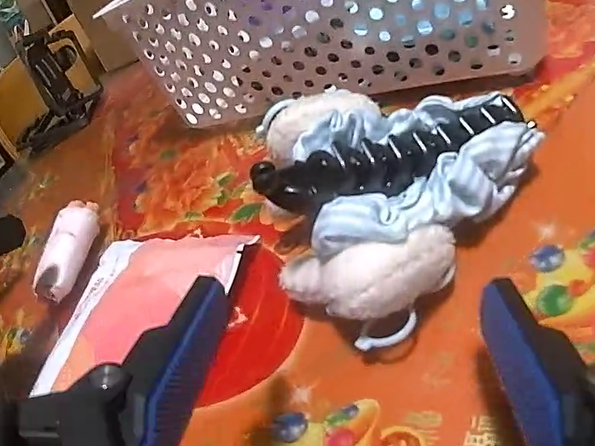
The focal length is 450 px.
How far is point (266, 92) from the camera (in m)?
0.299
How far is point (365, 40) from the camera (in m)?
0.257
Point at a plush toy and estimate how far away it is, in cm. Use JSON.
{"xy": [381, 248], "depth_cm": 14.5}
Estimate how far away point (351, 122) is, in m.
0.171
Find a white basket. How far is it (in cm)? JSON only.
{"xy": [359, 4], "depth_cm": 23.9}
